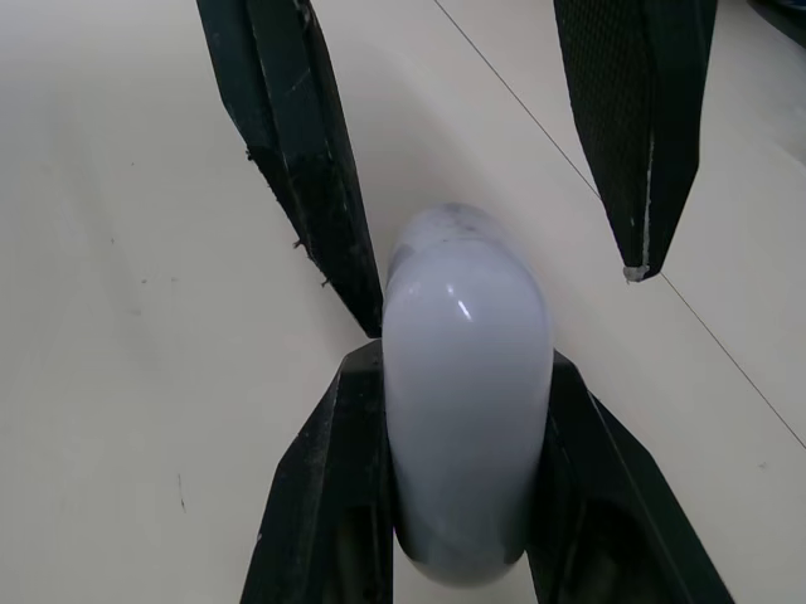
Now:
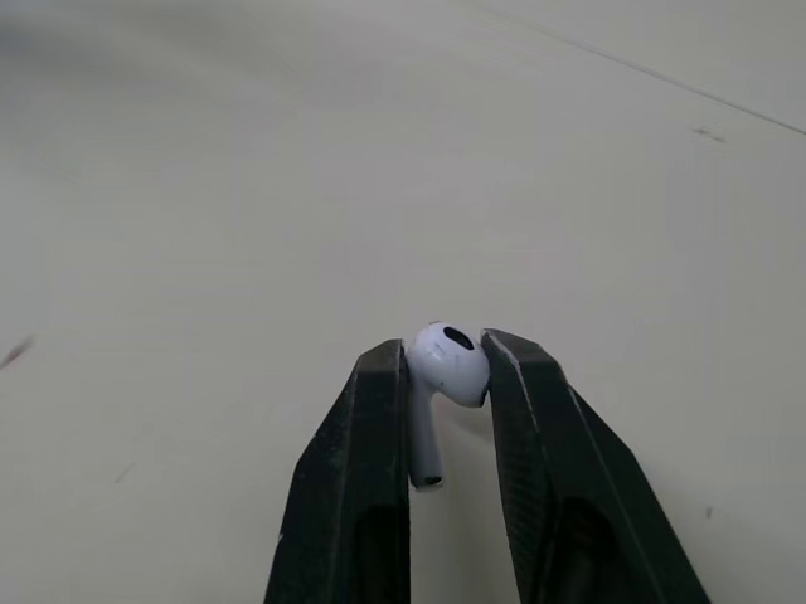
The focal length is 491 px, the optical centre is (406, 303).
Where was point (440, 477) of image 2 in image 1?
moved
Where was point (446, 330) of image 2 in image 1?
moved
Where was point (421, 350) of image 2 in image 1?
moved
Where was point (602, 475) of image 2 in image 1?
on the gripper
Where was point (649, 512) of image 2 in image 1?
on the gripper
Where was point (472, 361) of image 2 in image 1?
moved
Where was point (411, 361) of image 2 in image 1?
moved
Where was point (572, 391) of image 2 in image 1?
on the gripper
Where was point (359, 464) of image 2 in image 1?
on the gripper
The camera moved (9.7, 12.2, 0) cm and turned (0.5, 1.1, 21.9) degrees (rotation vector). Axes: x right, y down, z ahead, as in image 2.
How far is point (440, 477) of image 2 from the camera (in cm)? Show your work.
Same point in image 1: it moved, so can't triangulate
Depth by eye ≈ 8.6 cm
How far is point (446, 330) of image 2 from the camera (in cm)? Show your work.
Same point in image 1: it moved, so can't triangulate
Depth by eye ≈ 9.4 cm
